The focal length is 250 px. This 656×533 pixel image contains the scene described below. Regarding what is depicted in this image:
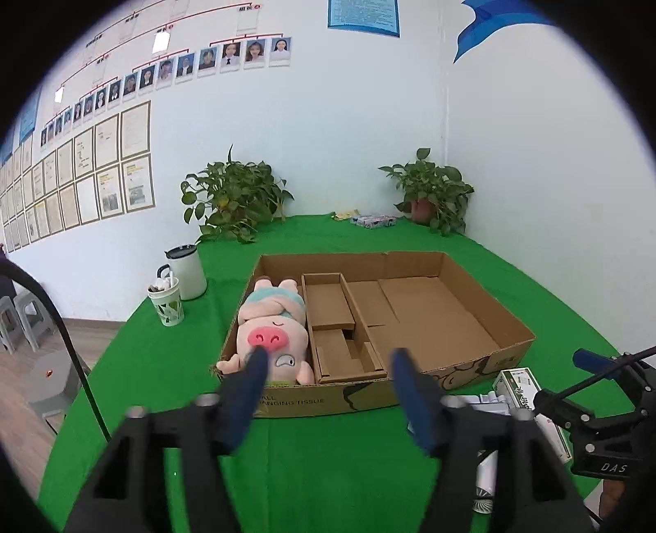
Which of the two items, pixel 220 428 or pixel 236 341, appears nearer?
pixel 220 428

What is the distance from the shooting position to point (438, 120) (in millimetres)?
1094

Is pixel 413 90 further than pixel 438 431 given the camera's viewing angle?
Yes

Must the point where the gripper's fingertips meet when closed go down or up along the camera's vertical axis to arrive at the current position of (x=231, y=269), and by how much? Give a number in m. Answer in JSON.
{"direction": "up", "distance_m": 0.079}

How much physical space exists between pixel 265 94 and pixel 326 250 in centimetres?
92.1

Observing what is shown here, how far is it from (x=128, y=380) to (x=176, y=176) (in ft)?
4.010

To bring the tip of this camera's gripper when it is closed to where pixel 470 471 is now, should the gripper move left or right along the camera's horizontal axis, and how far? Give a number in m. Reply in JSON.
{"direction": "right", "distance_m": 0.036}

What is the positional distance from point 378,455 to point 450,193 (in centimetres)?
112.6

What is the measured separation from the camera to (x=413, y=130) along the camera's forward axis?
112.4 cm

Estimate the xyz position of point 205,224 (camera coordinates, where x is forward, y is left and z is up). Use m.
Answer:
(0.968, 0.540, 0.256)

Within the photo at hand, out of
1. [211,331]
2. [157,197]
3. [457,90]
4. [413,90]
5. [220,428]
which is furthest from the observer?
[157,197]

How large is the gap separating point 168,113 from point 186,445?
1570mm

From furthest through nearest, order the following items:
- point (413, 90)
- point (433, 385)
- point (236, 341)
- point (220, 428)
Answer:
1. point (413, 90)
2. point (236, 341)
3. point (433, 385)
4. point (220, 428)

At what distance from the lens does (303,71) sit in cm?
93.4

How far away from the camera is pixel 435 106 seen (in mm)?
1051

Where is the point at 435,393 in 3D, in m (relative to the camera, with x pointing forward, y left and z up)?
(0.080, -0.038, -0.040)

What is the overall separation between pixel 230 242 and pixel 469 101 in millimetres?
1289

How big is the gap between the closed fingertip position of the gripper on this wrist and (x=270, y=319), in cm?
18.9

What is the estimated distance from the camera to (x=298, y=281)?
1.902ft

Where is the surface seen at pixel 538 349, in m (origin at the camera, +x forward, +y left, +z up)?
(0.375, -0.427, -0.133)

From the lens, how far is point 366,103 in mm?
1042

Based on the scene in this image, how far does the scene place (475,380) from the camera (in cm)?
31.2

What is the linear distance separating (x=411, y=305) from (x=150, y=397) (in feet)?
1.693

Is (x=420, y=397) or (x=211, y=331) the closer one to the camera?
(x=420, y=397)

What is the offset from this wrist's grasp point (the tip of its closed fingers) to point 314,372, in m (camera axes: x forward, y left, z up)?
(0.153, 0.018, -0.069)

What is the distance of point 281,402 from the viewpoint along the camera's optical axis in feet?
0.853

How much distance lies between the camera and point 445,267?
0.587 m
